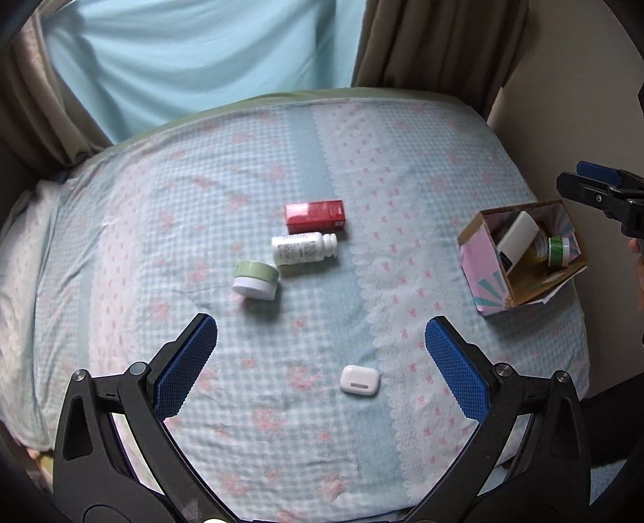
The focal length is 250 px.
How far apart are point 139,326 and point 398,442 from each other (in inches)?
19.54

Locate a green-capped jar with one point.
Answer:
(558, 250)

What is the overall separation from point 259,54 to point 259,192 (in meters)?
0.619

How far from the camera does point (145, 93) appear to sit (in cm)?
64.7

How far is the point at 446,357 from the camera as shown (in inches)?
3.44

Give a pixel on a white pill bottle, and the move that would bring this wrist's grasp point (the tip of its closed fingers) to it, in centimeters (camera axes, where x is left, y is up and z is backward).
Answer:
(303, 248), offset (3.0, 3.2, -26.3)

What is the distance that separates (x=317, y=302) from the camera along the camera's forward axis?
0.398 meters

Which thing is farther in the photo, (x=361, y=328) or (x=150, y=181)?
(x=150, y=181)

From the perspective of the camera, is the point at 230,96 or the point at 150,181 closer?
the point at 150,181

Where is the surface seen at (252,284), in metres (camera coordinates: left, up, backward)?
(0.101, -0.054, -0.345)

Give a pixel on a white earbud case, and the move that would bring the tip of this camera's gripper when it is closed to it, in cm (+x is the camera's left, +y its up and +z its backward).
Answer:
(359,379), offset (-5.6, -16.3, -20.0)

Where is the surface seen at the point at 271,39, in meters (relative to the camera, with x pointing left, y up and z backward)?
(0.179, 0.728, -0.631)

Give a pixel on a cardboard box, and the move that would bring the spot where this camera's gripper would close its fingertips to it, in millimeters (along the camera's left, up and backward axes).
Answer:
(489, 266), offset (-277, 3, -213)

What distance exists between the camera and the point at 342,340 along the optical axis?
1.217ft

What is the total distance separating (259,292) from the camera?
35.5 centimetres

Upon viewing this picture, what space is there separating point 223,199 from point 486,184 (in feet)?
2.023

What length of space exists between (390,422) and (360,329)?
0.166m

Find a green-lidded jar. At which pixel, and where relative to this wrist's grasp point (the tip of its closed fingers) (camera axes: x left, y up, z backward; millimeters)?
(256,280), offset (96, -13, -218)

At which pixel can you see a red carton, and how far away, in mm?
(316,216), 423 mm

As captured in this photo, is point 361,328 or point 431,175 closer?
point 361,328

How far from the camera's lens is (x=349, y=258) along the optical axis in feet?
1.418

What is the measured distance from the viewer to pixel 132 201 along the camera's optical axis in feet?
1.572

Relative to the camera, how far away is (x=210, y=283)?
0.405 metres
